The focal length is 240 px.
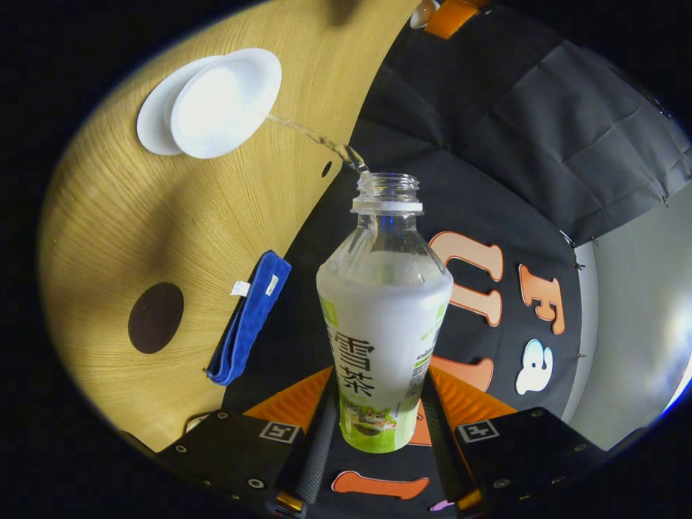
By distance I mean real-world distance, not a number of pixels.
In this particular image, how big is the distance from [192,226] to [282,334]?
0.395m

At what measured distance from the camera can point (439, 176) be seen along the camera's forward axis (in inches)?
29.57

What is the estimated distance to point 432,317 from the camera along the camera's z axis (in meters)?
0.082

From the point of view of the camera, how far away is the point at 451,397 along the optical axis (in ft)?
0.279

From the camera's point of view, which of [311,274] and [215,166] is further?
[311,274]

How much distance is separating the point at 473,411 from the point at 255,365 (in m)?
0.542

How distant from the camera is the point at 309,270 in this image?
0.586 metres

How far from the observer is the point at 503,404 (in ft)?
0.222

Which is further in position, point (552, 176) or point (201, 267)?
point (552, 176)

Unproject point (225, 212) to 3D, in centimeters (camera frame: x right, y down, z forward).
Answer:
(-15.6, -6.8, 26.4)

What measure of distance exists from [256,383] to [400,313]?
55.1cm

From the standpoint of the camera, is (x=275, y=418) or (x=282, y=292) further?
(x=282, y=292)

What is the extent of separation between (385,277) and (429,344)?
0.143 feet

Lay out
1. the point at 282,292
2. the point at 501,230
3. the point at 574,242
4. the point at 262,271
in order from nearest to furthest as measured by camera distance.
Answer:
the point at 262,271, the point at 282,292, the point at 501,230, the point at 574,242

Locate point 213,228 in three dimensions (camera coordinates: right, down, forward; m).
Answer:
(-0.164, -0.044, 0.248)

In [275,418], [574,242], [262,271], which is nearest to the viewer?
[275,418]

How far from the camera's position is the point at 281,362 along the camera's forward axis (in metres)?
0.485

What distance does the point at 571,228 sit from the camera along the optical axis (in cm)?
84.7

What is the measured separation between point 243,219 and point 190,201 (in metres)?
0.137

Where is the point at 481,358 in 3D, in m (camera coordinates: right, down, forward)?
(0.370, 0.318, 0.513)

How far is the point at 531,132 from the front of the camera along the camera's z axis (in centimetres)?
52.4

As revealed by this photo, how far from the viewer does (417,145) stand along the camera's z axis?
0.760m

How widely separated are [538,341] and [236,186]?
1010 millimetres
